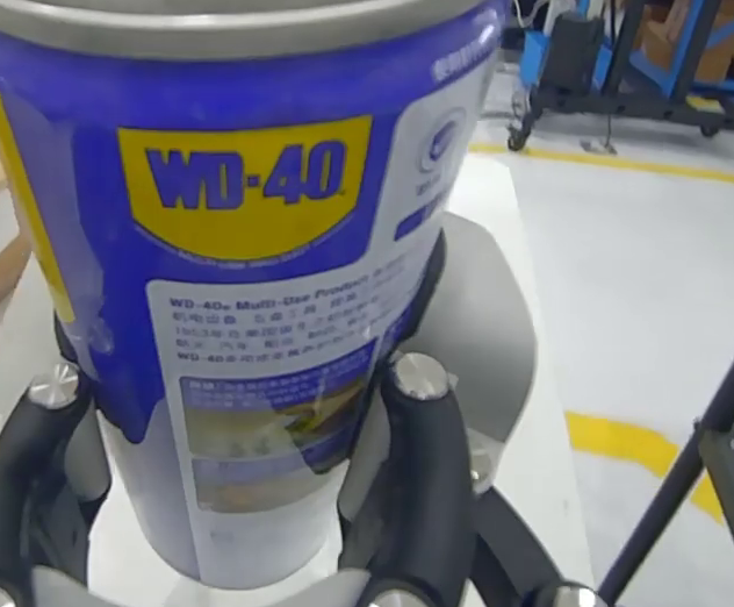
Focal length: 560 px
Of pixel x=437, y=445 and the spray can near x=237, y=145, nearest the camera position is the spray can near x=237, y=145.
Of pixel x=515, y=235 and pixel x=311, y=529, nearest the camera position is pixel x=311, y=529.
Of pixel x=542, y=492 and pixel x=443, y=305, nearest the camera position is pixel x=443, y=305.
Of pixel x=596, y=283 and pixel x=138, y=558, nearest the camera position is pixel x=138, y=558.
Straight-line distance, the spray can near x=237, y=145 to pixel x=542, y=492: 10.8 inches.
